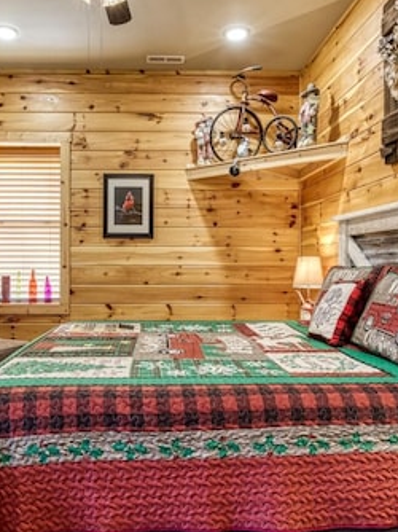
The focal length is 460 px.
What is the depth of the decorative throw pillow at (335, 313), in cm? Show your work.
Edges: (360, 280), (332, 346)
Physical span ≈ 33.3 cm
Apparent span = sqrt((360 - 332)^2 + (346 - 280)^2) = 72 px
Depth = focal length * physical span / apparent span = 460 * 33.3 / 72 = 212.7 cm
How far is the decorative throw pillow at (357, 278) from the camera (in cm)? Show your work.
Edges: (324, 279), (379, 279)
Physical span ≈ 28.6 cm
Apparent span = 379 - 324 = 55 px
Depth = focal length * physical span / apparent span = 460 * 28.6 / 55 = 239.2 cm
